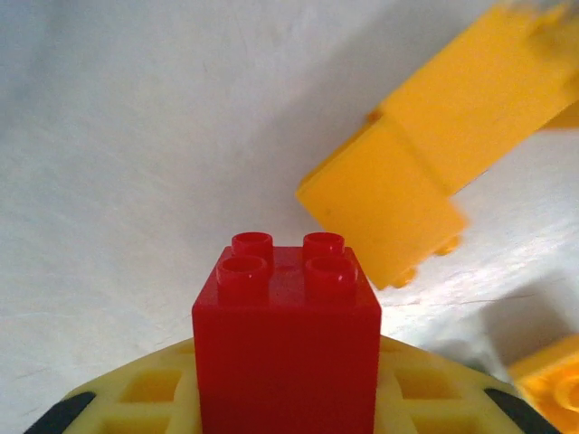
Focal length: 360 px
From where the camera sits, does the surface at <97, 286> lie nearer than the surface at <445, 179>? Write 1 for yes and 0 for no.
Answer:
0
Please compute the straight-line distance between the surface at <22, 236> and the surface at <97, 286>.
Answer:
1.4 inches.
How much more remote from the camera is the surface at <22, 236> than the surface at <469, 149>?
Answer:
2.1 inches.
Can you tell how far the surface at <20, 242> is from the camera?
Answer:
5.7 inches.
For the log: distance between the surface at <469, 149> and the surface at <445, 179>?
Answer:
0.4 inches.
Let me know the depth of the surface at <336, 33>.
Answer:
4.6 inches.
